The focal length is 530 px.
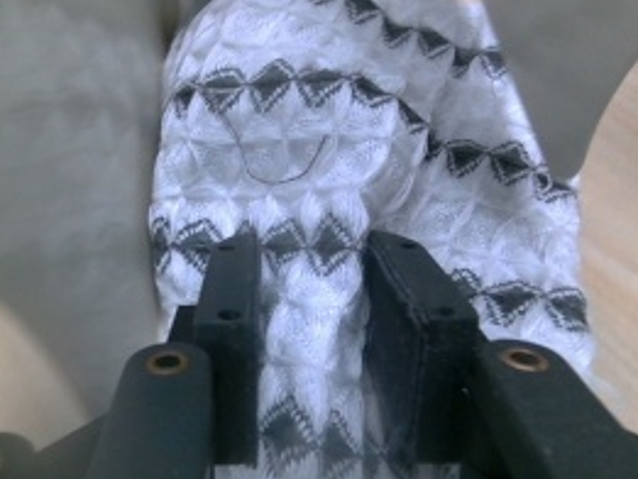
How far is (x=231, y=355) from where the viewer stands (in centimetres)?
7.3

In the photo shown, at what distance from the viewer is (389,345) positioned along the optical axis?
0.086 meters

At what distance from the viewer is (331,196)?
10.2 cm

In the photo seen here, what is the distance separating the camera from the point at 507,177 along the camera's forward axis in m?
0.111

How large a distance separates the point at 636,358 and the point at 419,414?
6.5 centimetres

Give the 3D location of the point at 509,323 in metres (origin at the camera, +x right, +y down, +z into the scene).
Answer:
(0.033, 0.015, 0.097)

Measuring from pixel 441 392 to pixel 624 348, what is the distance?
62 mm

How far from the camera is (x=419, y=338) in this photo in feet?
0.249

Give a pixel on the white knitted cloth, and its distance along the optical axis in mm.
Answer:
(360,199), 101 mm

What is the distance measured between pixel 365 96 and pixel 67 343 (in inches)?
3.38

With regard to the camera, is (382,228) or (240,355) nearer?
(240,355)

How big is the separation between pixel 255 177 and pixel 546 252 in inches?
2.25

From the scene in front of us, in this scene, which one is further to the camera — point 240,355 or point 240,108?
point 240,108

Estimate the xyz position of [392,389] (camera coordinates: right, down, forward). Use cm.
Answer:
(1.1, 2.4, 8.5)

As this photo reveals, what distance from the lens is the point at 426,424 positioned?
0.256 feet

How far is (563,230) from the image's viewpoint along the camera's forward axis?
0.346 feet

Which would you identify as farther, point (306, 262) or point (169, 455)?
point (306, 262)

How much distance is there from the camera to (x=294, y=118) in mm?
108
